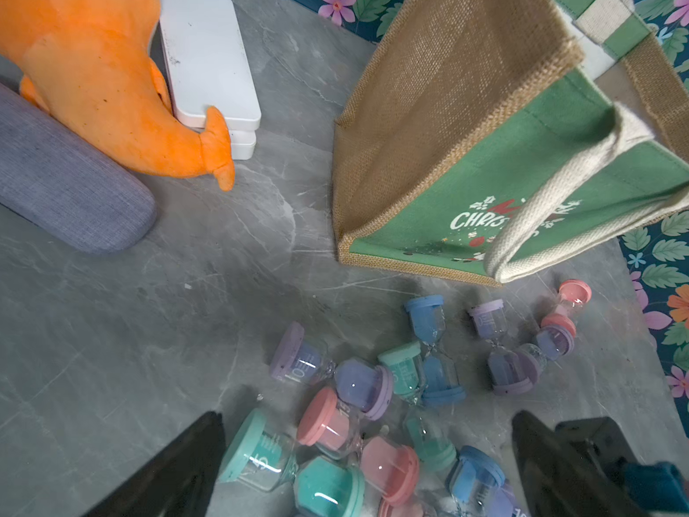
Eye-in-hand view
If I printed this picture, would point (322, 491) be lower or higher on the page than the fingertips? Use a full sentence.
In the picture, point (322, 491) appears lower than the fingertips.
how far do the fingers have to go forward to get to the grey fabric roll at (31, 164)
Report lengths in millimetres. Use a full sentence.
In the pointing direction, the distance still to close between the jaws and the grey fabric roll at (31, 164) is 133 mm.
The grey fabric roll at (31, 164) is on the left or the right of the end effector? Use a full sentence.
The grey fabric roll at (31, 164) is positioned to the gripper's left.
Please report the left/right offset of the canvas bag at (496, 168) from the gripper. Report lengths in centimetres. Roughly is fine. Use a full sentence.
Lining my fingers up with the canvas bag at (496, 168) takes a sideways move of 8 cm to the right.
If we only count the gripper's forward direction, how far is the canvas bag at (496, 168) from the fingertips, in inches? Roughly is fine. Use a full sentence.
In the pointing direction, the distance still to close between the jaws and the canvas bag at (496, 168) is 5 in.
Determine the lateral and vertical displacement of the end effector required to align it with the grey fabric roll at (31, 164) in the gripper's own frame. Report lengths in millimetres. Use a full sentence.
To line the gripper up with the grey fabric roll at (31, 164) in its own frame, it should move 221 mm to the left and 54 mm up.
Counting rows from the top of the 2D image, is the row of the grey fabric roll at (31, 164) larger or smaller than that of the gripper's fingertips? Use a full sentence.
The row number is smaller for the grey fabric roll at (31, 164).
